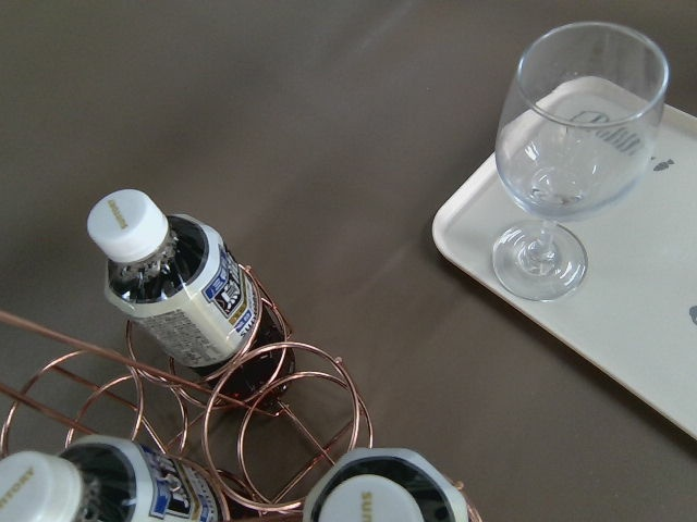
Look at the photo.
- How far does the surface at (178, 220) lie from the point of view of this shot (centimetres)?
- 25.9 cm
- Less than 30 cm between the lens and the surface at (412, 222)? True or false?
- false
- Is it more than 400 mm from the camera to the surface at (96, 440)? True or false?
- false
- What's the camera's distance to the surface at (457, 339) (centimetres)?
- 38.3 cm
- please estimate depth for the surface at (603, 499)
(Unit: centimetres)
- 31.8 cm
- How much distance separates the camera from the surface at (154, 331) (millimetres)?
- 260 mm
